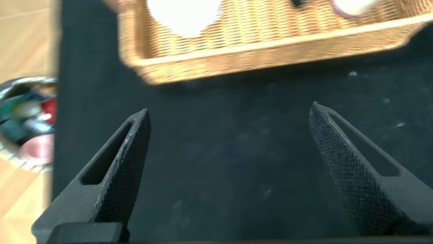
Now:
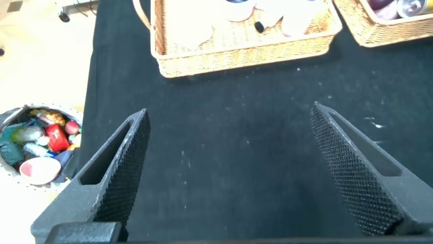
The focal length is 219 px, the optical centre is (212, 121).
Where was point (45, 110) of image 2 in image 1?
[41, 84]
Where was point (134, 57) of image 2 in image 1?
[111, 47]
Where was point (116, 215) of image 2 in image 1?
on the gripper
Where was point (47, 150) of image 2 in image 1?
[49, 126]
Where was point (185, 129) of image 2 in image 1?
[181, 166]
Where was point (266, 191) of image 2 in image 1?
out of view
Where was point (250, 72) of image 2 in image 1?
[277, 77]
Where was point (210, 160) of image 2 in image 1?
[214, 217]
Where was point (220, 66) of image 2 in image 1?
[232, 68]
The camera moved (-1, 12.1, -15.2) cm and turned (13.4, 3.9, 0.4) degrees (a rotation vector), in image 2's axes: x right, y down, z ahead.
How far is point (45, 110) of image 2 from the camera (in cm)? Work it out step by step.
Match in image 1: (41, 84)
Lens distortion: small
Corrected for the turn = (41, 84) rotated by (-13.4, -3.9, -0.4) degrees = (18, 136)
Shift in x = 18 − 45 = -27 px
Pixels from centre = 18 − 212 = -194 px
Depth = (focal length × move right − pixels from centre × move ahead) / shift = (219 × (-1) − (-194) × (-15.2)) / (-27) = (-219 − 2948.8) / (-27) = -3167.8 / (-27) = 117.3 cm
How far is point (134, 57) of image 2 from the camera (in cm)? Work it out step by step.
Match in image 1: (111, 47)
Lens distortion: small
Corrected for the turn = (111, 47) rotated by (-13.4, -3.9, -0.4) degrees = (98, 100)
Shift in y = 100 − 57 = 43 px
Pixels from centre = 100 − 121 = -21 px
Depth = (focal length × move down − pixels from centre × move ahead) / shift = (219 × 12.1 − (-21) × (-15.2)) / 43 = (2649.9 − 319.2) / 43 = 2330.7 / 43 = 54.2 cm
